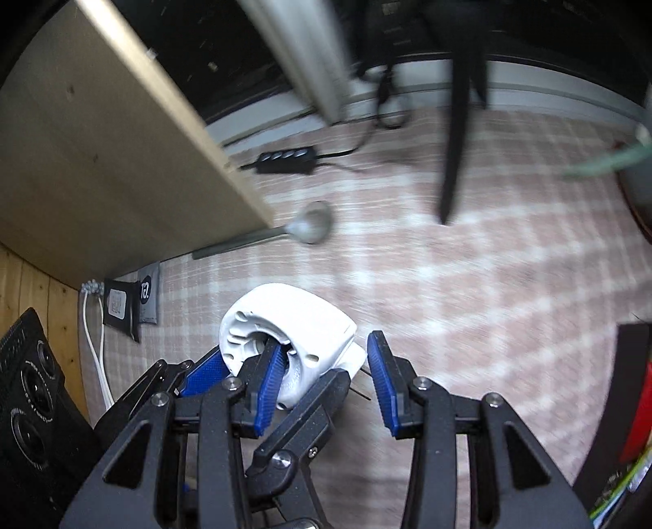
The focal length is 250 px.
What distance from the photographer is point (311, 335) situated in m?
0.113

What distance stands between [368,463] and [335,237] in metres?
0.196

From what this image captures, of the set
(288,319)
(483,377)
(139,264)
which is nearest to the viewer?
(288,319)

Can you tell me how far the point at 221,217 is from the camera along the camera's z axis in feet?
0.678

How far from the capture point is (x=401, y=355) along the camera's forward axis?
0.176 m

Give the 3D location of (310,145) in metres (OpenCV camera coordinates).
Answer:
(-0.017, -0.131, 0.238)

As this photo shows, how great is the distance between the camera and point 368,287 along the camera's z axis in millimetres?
193

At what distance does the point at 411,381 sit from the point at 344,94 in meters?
0.275

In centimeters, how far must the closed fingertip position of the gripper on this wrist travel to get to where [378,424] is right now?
9.9

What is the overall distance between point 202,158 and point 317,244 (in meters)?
0.117

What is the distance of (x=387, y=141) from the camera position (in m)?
0.213

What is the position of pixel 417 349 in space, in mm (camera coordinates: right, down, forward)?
(68, 59, 173)

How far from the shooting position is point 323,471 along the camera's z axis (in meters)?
0.168

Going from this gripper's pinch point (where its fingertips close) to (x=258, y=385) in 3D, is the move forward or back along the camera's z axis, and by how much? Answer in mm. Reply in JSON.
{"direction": "back", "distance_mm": 50}

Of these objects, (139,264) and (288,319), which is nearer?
(288,319)

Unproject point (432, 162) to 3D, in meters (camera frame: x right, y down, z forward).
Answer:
(0.096, -0.098, 0.197)

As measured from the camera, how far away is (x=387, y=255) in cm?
19.4

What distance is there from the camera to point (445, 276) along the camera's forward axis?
6.97 inches

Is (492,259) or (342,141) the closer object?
(492,259)

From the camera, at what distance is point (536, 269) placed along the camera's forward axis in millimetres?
153

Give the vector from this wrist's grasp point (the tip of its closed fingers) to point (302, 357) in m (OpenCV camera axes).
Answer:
(-0.012, 0.002, -0.021)

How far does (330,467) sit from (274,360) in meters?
0.151

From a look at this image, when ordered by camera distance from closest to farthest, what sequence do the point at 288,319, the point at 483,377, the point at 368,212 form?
the point at 288,319
the point at 483,377
the point at 368,212

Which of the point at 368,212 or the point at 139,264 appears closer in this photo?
the point at 368,212

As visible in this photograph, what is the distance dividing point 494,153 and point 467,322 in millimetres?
161

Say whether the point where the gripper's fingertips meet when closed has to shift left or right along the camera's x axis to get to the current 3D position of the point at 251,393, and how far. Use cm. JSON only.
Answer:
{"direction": "left", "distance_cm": 2.7}

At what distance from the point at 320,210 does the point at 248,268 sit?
0.087 meters
